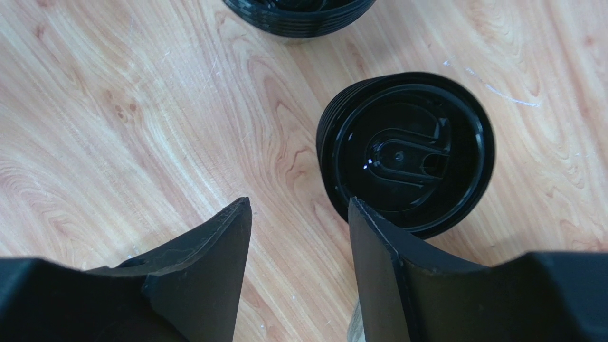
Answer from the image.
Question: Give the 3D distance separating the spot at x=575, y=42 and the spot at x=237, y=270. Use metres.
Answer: 0.30

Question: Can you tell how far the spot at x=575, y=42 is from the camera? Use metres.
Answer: 0.24

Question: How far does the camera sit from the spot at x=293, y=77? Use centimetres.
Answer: 23

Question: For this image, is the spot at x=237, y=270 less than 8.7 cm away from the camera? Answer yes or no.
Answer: no

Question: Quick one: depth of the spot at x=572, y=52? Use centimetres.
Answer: 24

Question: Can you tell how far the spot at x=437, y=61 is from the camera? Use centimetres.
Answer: 23

